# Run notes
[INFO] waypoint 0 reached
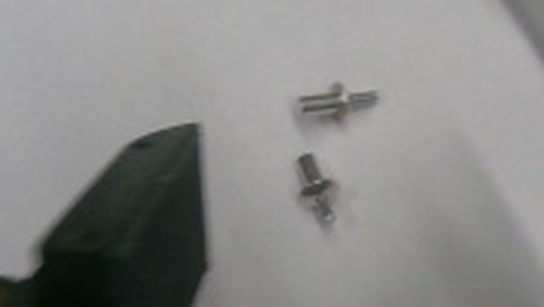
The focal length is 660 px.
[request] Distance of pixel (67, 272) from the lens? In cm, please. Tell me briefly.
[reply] Looks like 6.9 centimetres.
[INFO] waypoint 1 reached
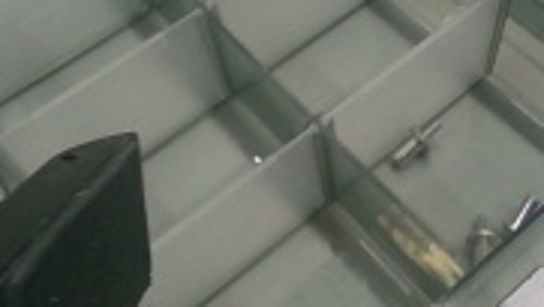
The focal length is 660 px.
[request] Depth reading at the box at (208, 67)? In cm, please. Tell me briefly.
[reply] It's 19.0 centimetres away.
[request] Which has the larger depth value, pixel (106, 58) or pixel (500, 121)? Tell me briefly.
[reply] Farther: pixel (106, 58)
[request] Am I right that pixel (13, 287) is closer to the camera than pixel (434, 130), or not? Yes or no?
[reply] Yes.
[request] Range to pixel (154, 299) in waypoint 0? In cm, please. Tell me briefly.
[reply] 7.7 centimetres, roughly.
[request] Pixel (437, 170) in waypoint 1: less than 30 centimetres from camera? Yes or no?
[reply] Yes.
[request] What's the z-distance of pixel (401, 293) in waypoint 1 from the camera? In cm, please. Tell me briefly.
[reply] Close to 16.9 centimetres.
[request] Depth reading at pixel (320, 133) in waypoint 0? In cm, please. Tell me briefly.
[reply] Its depth is about 15.3 centimetres.
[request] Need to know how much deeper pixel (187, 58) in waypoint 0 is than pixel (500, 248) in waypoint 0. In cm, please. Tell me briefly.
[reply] 3.2 centimetres more distance.
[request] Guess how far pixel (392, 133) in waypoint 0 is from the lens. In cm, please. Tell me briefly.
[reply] The camera is 14.9 centimetres from pixel (392, 133) in waypoint 0.
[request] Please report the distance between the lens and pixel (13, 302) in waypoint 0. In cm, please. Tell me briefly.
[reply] Depth: 6.9 centimetres.
